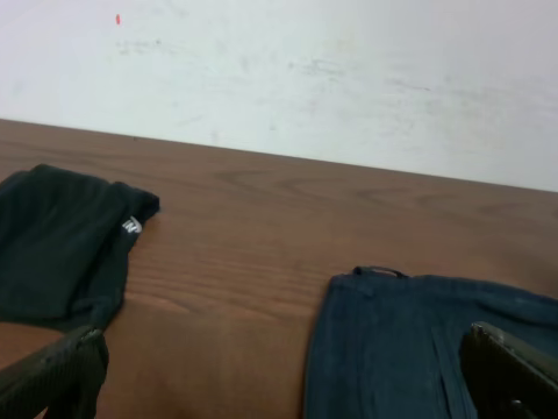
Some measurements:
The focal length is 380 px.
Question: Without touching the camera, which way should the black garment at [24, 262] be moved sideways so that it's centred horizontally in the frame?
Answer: right

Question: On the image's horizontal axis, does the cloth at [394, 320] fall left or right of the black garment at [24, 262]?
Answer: right

